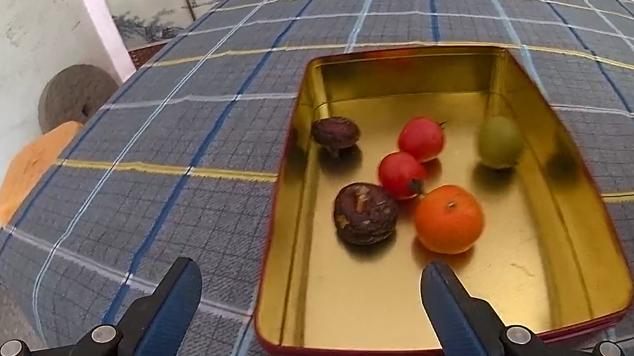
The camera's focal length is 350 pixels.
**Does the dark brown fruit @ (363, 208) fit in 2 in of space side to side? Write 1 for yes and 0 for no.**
1

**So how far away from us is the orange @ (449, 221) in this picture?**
Maybe 6.7 in.

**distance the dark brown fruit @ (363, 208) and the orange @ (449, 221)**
It comes to 1.9 in.

